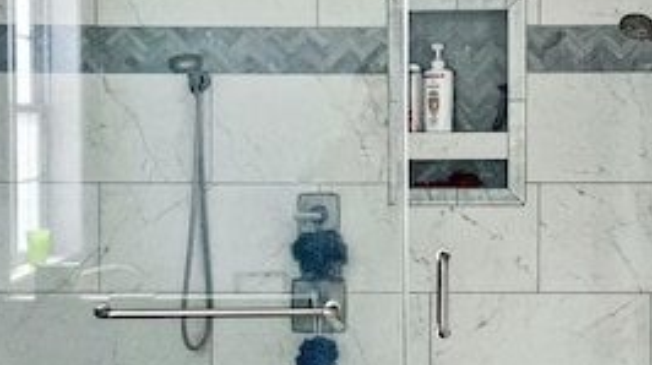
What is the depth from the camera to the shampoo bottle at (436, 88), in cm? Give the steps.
Opposite edges: (438, 43), (438, 133)
Actual size parallel to the image plane ≈ 19.0 cm
Size in the image = 133 − 43 = 90 px
Focal length ≈ 1700 px
Distance from the camera = focal length × actual size ÷ size in the image = 1700 × 19.0 ÷ 90 = 358.9 cm
